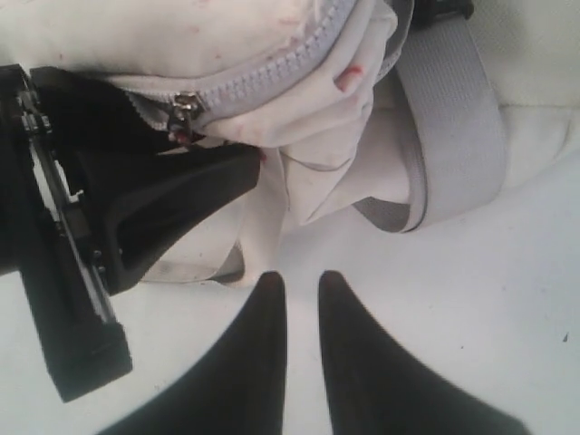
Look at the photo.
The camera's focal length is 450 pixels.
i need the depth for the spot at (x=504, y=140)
I'd estimate 19.9 centimetres.

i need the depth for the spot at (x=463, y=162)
I'd estimate 19.7 centimetres.

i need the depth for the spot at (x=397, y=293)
I'd estimate 26.4 centimetres.

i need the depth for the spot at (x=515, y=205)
I'd estimate 24.5 centimetres.

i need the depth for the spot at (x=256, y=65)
I'd estimate 11.2 centimetres.

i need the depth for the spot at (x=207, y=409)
I'd estimate 6.3 centimetres.

